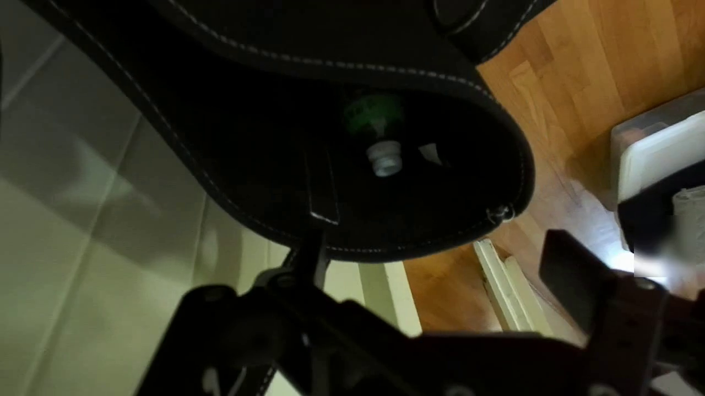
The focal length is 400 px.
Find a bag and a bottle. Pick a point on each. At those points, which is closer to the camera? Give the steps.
Bag: at (258, 54), depth ≈ 16.9 cm
Bottle: at (373, 111), depth ≈ 34.5 cm
Compare the depths: 16.9 < 34.5
Closer: bag
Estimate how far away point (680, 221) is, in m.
1.190
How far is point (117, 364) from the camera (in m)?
0.261
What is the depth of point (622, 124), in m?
1.189
